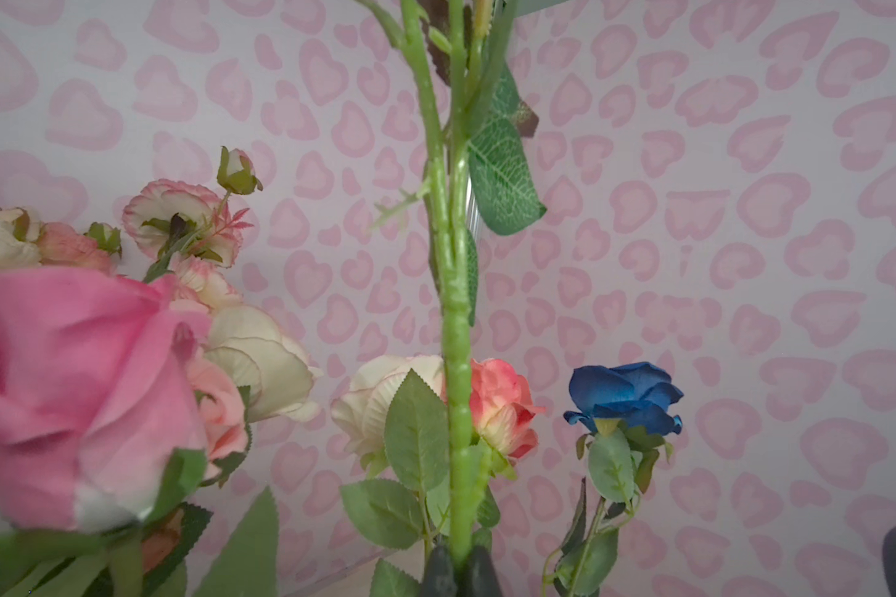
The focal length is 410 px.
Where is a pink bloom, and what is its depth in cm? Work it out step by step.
Pixel: (47, 368)
Opposite edges: (47, 527), (53, 267)
Size in the image = sqrt((53 - 47)**2 + (527 - 267)**2) = 260 px
True size ~ 5.2 cm
Depth = focal length * true size / size in the image = 410 * 5.2 / 260 = 8.2 cm
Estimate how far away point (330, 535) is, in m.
0.693
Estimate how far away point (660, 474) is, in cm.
58.6
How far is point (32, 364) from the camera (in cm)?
7.9
